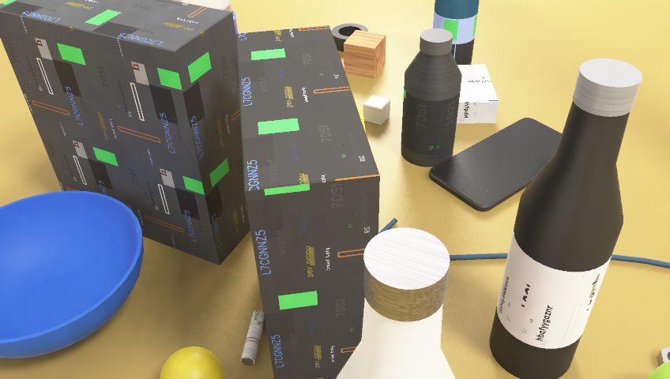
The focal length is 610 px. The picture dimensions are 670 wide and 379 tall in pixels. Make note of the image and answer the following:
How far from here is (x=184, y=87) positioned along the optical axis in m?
0.419

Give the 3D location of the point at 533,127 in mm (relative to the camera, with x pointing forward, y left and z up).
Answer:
(666, -217, 68)

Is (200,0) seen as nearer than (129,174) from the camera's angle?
No

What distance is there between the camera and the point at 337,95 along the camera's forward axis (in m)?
0.338

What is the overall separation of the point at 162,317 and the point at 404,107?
30.4 centimetres

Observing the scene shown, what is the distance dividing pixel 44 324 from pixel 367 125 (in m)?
0.384

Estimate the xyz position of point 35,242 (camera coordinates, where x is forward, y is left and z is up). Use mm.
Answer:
(528, 260, -46)

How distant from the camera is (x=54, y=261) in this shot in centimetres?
52.8

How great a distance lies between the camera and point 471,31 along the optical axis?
737mm

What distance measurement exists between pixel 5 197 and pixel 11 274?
129mm

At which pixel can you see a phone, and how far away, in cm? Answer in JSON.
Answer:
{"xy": [498, 164], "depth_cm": 61.6}

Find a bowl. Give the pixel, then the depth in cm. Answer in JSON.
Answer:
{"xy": [63, 268], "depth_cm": 52.5}

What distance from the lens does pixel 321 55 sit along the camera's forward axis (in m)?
0.375

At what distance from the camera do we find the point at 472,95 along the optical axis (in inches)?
26.76

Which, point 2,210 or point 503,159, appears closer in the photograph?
point 2,210

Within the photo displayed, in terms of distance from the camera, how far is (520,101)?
2.372ft

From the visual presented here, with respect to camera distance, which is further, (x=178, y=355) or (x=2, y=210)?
(x=2, y=210)

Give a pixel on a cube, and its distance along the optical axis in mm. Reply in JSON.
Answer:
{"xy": [364, 54], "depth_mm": 758}

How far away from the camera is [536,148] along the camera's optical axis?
63.5cm

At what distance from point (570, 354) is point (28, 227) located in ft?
1.470
